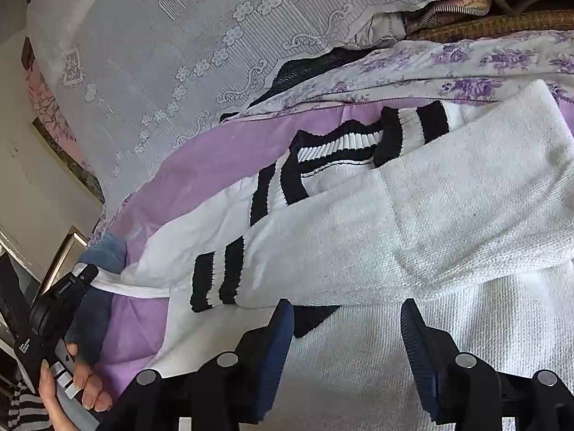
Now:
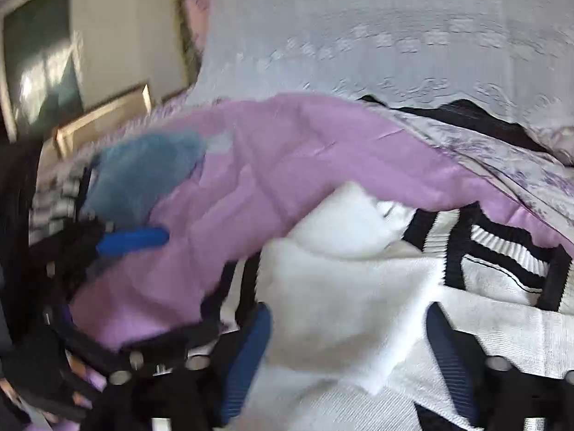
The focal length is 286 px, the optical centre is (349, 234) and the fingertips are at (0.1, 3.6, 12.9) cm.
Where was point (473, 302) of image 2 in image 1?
[310, 202]
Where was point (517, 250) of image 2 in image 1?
[346, 139]
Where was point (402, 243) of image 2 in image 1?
[252, 202]
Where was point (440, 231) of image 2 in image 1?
[277, 173]
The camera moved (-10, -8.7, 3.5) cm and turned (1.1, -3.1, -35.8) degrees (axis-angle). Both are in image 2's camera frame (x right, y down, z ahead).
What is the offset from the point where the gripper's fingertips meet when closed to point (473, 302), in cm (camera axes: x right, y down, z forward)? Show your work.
Same point in image 1: (310, 202)
Lens distortion: too large to triangulate
Estimated depth ~ 20.8 cm
Right of the camera ~ 9.9 cm
Down from the camera ~ 5.4 cm
From the fingertips = (right, down, depth) - fingertips = (9.9, 5.4, 20.8) - (0.1, 3.6, 12.9) = (9.8, 1.8, 7.9) cm
Between the fingers? no
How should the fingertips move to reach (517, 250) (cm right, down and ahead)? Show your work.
Same point in image 1: (346, 139)
Lens distortion: too large to triangulate
Estimated depth ~ 25.0 cm
Right of the camera ~ 16.9 cm
Down from the camera ~ 1.5 cm
From the fingertips = (right, down, depth) - fingertips = (16.9, 1.5, 25.0) - (0.1, 3.6, 12.9) = (16.8, -2.1, 12.1) cm
Between the fingers? no
